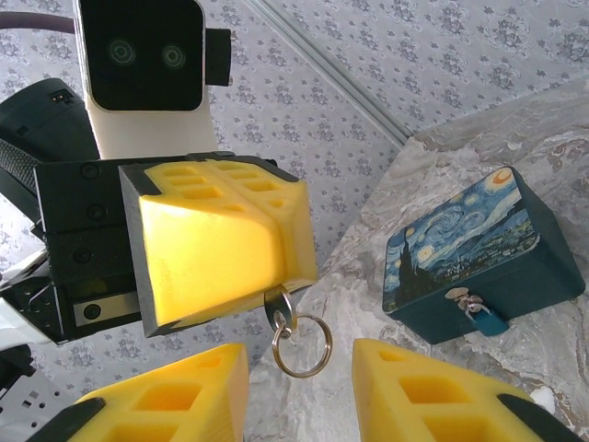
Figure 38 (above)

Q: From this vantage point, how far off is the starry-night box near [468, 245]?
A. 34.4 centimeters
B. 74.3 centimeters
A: A
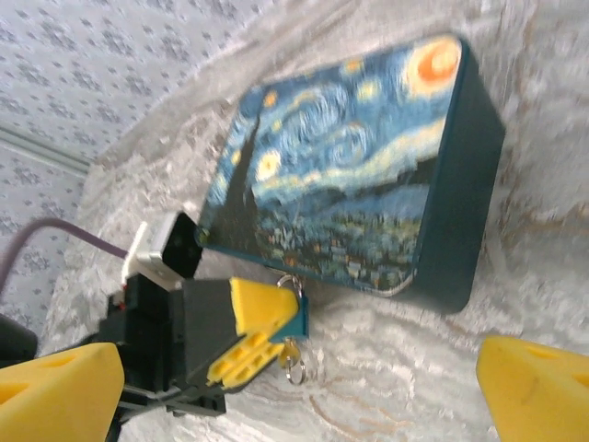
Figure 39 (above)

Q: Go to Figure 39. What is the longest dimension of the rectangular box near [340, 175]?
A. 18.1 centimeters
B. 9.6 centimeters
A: A
